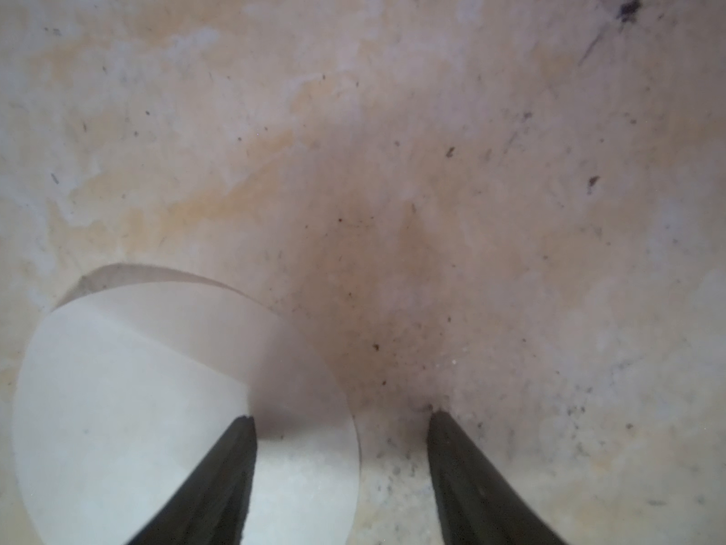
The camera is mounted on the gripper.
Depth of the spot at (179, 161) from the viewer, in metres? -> 0.09 m
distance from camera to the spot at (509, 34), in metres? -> 0.09 m
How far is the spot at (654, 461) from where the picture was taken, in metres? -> 0.11 m
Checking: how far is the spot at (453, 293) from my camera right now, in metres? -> 0.10 m
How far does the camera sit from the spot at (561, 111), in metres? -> 0.09 m
